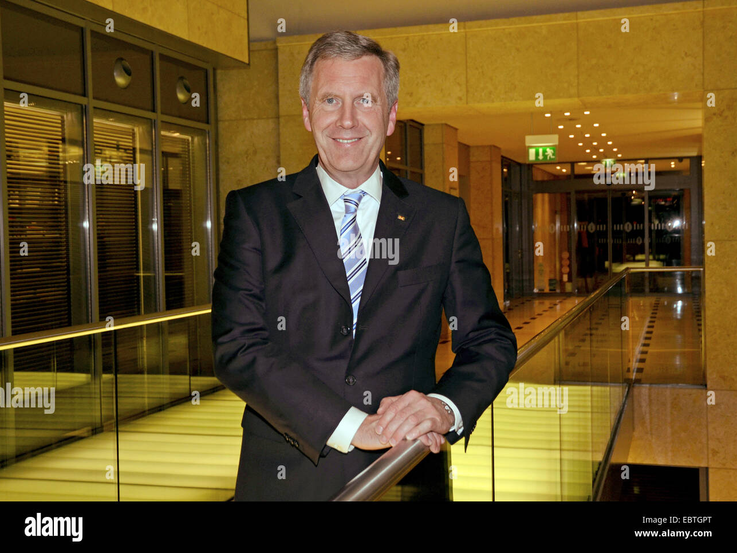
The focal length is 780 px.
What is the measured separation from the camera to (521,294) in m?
20.5

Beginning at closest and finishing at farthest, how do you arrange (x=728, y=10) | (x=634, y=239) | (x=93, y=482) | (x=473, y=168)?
(x=93, y=482)
(x=728, y=10)
(x=473, y=168)
(x=634, y=239)

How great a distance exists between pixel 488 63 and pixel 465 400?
25.5ft

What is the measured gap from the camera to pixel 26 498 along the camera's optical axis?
3525 millimetres

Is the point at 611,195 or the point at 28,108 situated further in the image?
the point at 611,195

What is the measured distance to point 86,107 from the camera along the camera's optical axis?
6714 mm

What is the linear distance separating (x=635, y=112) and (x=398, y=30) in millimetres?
5785

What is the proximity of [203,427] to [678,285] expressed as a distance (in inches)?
733

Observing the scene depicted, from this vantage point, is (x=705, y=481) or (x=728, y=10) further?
(x=705, y=481)

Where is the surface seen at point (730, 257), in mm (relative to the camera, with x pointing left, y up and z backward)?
(-3777, 203, -8165)

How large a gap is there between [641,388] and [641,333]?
3.04 m

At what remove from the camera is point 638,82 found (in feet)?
27.4

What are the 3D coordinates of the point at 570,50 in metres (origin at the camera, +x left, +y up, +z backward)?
(-2.19, 2.45, -8.49)

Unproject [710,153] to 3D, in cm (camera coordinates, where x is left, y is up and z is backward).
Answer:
(-356, 128, -816)

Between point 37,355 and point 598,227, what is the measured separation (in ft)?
62.8

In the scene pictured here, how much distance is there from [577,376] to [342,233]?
3.65 meters

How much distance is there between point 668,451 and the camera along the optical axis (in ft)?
31.5

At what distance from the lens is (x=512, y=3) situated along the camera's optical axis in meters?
8.52

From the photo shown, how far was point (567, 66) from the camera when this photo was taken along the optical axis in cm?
852

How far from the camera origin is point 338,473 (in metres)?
1.61

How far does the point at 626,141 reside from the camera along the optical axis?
17065 mm
